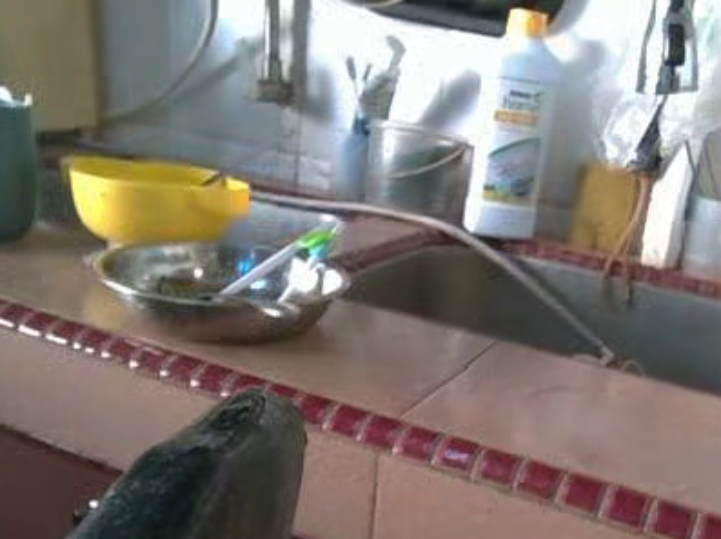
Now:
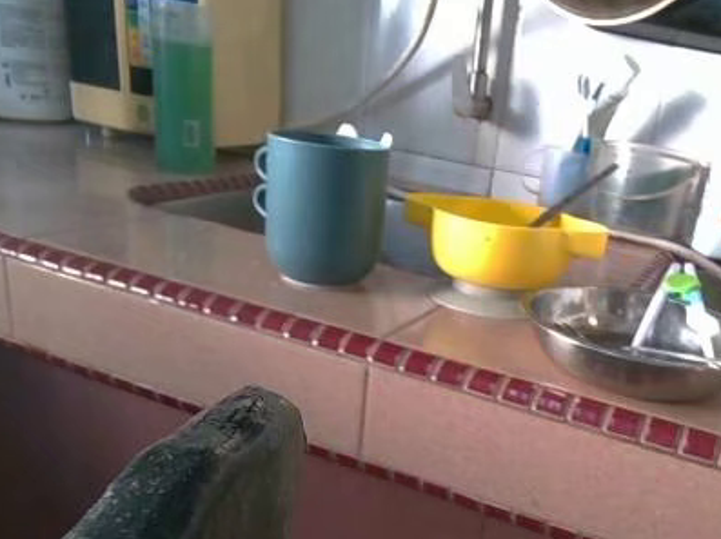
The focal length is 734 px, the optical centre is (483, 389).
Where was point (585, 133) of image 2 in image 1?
[360, 114]
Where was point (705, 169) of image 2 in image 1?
[471, 148]
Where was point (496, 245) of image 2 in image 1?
[111, 200]
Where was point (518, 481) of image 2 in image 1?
[76, 422]
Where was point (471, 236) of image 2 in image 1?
[97, 192]
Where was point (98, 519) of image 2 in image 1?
on the gripper
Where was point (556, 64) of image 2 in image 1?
[346, 48]
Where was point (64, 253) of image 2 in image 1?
out of view
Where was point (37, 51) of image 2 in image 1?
out of view
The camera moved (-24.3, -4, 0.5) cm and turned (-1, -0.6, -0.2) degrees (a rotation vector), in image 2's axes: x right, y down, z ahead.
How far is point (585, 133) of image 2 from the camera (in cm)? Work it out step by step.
In image 1: (360, 114)
Lens distortion: small
Corrected for the turn = (360, 114) rotated by (1, 0.6, 0.2) degrees = (368, 99)
Shift in x = 368 - 585 = -217 px
Pixels from centre = 368 - 483 = -115 px
Depth = (focal length * move right - pixels from centre * move ahead) / shift = (734 * (-24.3) - (-115) * 0.5) / (-217) = (-17836.2 - (-57.5)) / (-217) = -17778.7 / (-217) = 81.9 cm
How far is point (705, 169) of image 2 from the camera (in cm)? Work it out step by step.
In image 1: (471, 148)
Lens distortion: small
Corrected for the turn = (471, 148) rotated by (1, 0.6, 0.2) degrees = (480, 134)
Shift in x = 480 - 705 = -225 px
Pixels from centre = 480 - 483 = -3 px
Depth = (focal length * move right - pixels from centre * move ahead) / shift = (734 * (-24.3) - (-3) * 0.5) / (-225) = (-17836.2 - (-1.5)) / (-225) = -17834.7 / (-225) = 79.3 cm
